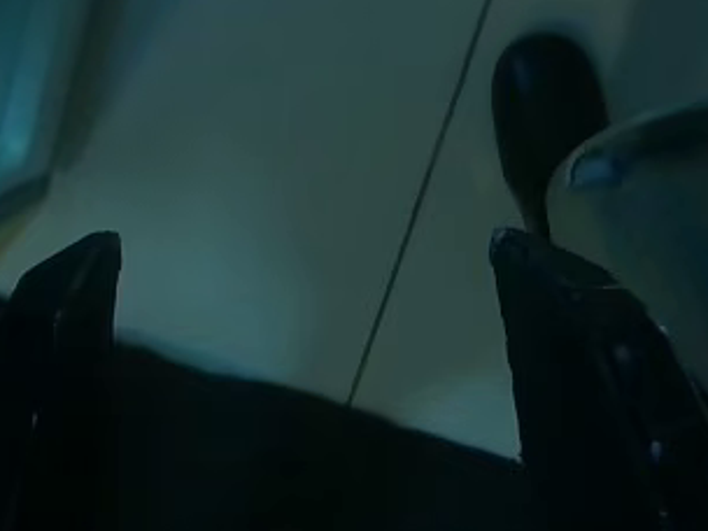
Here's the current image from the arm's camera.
Is the spot at pixel (75, 105) more distant from the camera than 1100 millimetres? (Y/N)
N.
How far away does the spot at pixel (75, 173) sit from the point where this was shot (millimetres)? No need to be exact. Say it as you would aloud.
Six hundred twenty-four millimetres.
Depth estimate for the spot at pixel (96, 301), please. [millimetres] No need to be exact. Say it as you would aloud.
Ninety-nine millimetres.
Is the spot at pixel (543, 66) further away from the camera than the spot at pixel (36, 450)? (Y/N)
Y.
I'm wondering how far the spot at pixel (75, 173) is from the spot at pixel (96, 301). [millimetres] No need to be exact. Say it as you would aloud.
Five hundred fifty-four millimetres.
For this image, determine the depth of the spot at pixel (161, 245). [millimetres] No need to be exact. Say it as you would aloud.
Six hundred forty-five millimetres.
